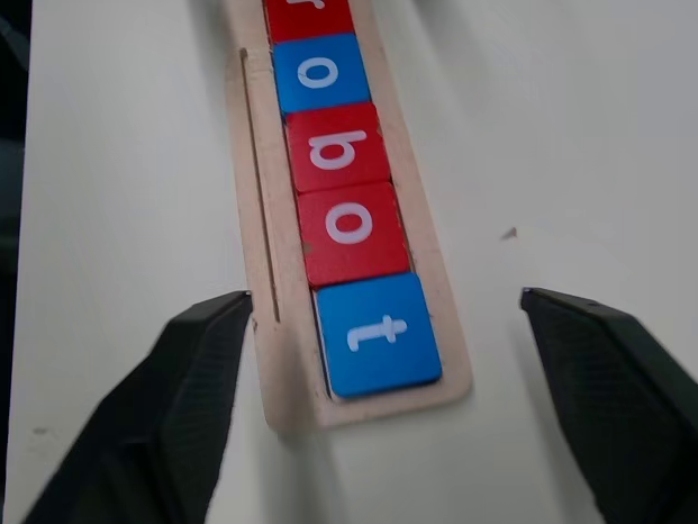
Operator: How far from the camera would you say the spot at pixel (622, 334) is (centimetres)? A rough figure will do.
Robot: 7
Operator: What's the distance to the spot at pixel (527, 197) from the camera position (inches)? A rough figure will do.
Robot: 6
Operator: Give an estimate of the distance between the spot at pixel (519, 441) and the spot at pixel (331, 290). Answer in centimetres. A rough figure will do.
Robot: 7
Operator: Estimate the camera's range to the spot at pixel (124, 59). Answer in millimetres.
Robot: 164
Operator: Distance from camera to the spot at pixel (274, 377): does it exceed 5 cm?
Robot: yes
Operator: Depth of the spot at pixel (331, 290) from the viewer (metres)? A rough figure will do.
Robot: 0.12
